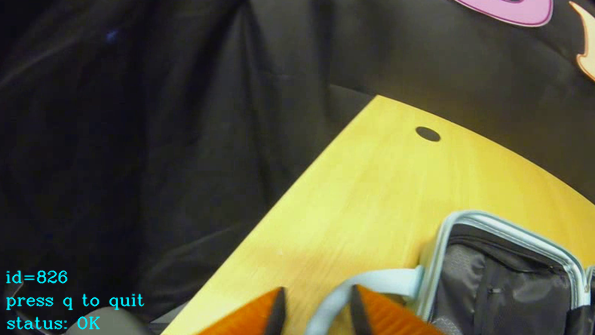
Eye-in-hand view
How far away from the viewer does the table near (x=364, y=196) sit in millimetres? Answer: ~269 millimetres
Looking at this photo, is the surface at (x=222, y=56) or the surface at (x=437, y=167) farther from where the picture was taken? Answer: The surface at (x=222, y=56)
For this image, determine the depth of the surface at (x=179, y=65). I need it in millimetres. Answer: ~415 millimetres
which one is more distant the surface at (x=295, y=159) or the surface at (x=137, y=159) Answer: The surface at (x=295, y=159)
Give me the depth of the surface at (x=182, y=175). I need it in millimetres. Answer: ~564 millimetres
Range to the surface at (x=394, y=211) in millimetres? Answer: ~252 millimetres
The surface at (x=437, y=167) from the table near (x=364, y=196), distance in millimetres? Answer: ~159 millimetres
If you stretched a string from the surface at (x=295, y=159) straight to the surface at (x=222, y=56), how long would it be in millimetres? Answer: ~411 millimetres
